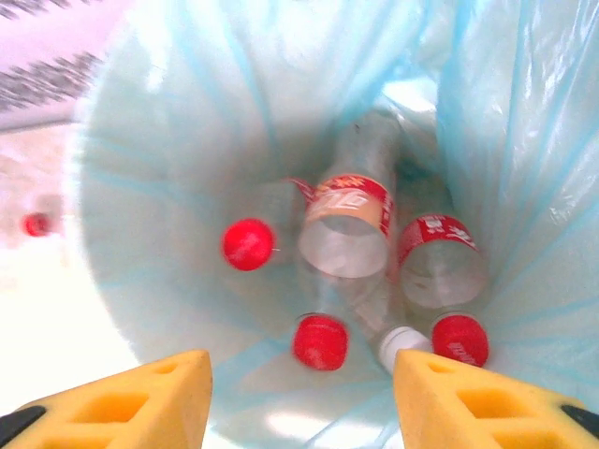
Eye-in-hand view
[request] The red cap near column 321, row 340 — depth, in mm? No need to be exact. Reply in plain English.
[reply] It's 192 mm away.
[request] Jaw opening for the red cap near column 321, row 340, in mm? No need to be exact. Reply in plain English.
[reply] Maybe 28 mm.
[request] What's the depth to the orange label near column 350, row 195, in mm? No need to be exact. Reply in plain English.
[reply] Maybe 254 mm.
